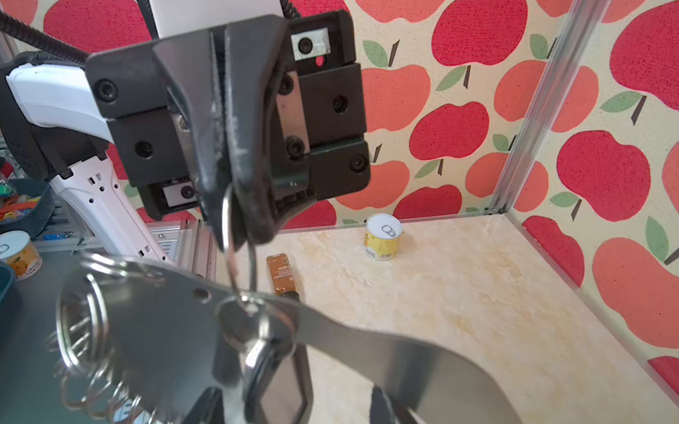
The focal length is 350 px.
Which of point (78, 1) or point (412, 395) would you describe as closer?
point (412, 395)

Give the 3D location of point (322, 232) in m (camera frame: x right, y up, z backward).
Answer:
(-0.045, -0.044, -0.806)

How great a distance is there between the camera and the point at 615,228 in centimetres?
70.9

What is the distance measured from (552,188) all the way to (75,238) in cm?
107.5

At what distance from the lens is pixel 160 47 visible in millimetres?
103

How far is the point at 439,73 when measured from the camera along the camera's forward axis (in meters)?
0.726

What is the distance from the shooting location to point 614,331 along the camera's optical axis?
0.705 meters

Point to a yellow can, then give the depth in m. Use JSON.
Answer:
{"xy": [382, 236], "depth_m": 0.726}

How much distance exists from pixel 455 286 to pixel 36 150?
706mm

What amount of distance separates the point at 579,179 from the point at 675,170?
158mm

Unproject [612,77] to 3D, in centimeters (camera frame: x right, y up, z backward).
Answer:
(48.7, 23.0, -69.3)

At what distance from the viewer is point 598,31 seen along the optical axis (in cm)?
70.8

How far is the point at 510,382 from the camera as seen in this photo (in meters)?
0.589

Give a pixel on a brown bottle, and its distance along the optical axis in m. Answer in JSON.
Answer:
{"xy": [281, 276], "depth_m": 0.643}

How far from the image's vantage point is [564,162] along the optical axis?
79.9 cm

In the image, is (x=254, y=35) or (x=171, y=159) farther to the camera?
(x=171, y=159)

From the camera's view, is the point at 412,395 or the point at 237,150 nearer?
the point at 237,150

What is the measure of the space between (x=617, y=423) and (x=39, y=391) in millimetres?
861

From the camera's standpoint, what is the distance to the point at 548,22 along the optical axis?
2.365ft
